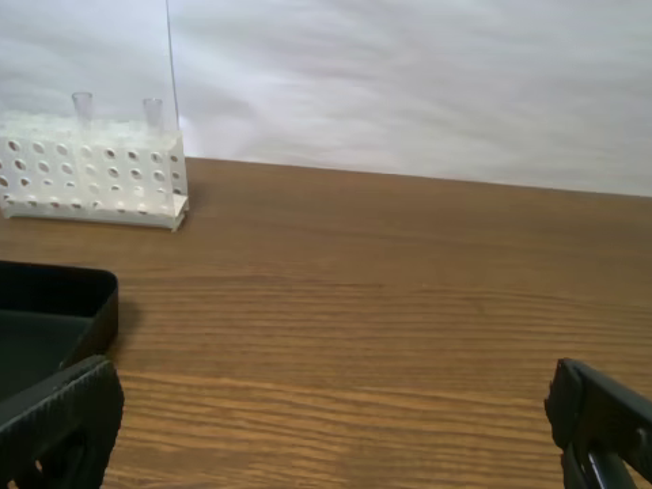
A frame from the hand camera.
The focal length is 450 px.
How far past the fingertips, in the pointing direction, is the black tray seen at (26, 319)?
Something like 6.4 in.
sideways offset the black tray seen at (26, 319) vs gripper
My estimate is 9.6 in left.
